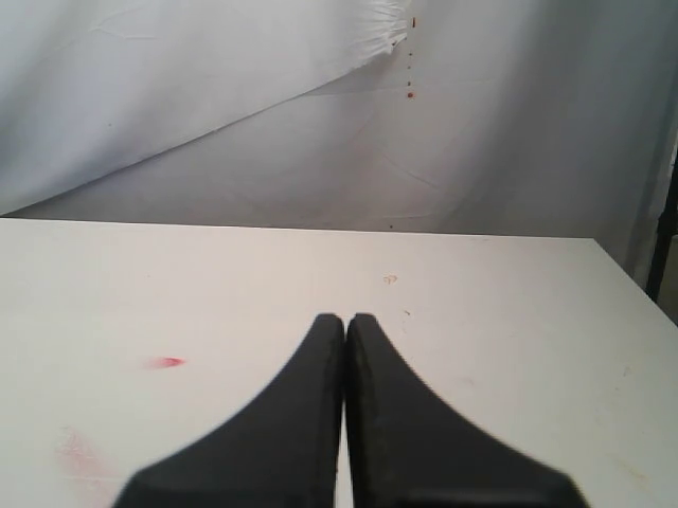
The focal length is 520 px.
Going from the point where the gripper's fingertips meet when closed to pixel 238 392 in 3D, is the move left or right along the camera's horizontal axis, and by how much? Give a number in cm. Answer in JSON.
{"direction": "left", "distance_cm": 8.2}

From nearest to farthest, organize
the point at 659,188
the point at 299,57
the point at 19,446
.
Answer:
1. the point at 19,446
2. the point at 299,57
3. the point at 659,188

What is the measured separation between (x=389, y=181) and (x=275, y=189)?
21.8cm

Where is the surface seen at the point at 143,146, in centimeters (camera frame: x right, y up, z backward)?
(-36.1, 16.1, -97.5)

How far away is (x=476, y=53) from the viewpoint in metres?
0.903

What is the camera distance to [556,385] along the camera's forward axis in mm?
436

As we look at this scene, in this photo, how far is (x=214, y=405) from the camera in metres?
0.408

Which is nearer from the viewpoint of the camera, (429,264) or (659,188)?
(429,264)

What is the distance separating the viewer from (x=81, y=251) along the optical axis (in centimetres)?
64.6

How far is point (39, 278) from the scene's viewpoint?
58.5 cm

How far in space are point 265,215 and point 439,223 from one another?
0.342 m

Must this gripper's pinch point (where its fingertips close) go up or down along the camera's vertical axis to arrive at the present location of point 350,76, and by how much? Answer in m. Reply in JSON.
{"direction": "up", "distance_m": 0.309}

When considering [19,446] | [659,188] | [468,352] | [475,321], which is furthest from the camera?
[659,188]

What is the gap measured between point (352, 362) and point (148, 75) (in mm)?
943

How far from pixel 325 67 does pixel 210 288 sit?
50.4 cm

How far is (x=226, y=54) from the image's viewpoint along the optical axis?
2.983 feet

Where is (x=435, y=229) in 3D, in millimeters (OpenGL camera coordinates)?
(193, 8, -1031)

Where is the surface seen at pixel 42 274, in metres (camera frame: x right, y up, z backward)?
(-0.332, -0.047, -0.592)

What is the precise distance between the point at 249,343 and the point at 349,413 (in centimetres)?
39.4

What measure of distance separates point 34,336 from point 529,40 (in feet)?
2.759

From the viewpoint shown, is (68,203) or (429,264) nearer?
(429,264)

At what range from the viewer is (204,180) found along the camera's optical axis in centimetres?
100.0

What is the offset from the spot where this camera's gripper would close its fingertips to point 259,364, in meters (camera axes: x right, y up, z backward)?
(-0.070, -0.081, -0.334)

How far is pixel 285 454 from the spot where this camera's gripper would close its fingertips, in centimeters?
6.0

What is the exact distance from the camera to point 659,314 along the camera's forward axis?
536mm

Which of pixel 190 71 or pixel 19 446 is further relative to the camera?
pixel 190 71

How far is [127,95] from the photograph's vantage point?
94.0cm
